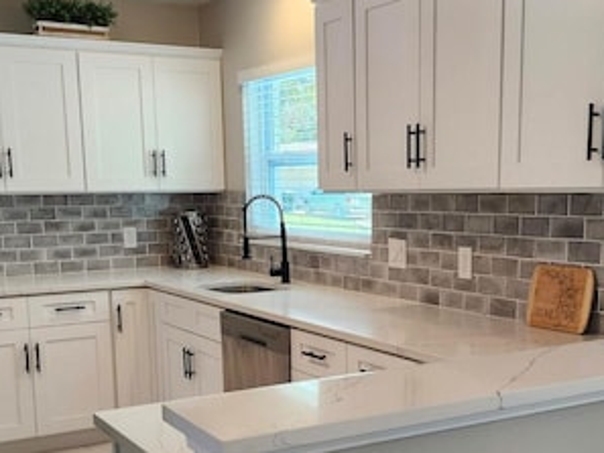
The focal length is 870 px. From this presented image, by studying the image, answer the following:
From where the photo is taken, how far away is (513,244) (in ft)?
10.1

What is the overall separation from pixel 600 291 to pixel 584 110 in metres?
0.64

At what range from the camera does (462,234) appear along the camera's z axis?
334 cm

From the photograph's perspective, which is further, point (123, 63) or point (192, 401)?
point (123, 63)

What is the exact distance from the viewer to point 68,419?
14.8 ft

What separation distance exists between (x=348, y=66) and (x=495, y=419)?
2095 mm

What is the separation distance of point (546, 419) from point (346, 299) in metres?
2.17

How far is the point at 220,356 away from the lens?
3846mm

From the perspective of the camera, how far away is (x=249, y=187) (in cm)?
499

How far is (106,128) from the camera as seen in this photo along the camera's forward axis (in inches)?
191

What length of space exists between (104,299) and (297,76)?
1532mm

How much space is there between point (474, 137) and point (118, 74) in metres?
2.63

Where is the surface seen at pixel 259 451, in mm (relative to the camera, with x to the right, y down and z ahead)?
(-63, 335, 1262)

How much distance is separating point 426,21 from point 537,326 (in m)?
1.08

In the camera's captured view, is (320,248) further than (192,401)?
Yes

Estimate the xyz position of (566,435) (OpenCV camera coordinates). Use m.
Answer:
(0.51, 0.40, 1.63)

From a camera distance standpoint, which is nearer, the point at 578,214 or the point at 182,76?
the point at 578,214

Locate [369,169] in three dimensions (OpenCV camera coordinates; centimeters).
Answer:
(25, -21, 328)

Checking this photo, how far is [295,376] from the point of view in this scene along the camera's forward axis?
3.27 m

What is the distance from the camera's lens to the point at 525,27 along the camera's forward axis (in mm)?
2586

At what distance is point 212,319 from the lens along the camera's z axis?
3920 millimetres

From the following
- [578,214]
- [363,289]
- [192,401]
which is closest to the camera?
[192,401]

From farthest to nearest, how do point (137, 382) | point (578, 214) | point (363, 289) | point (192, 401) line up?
point (137, 382), point (363, 289), point (578, 214), point (192, 401)
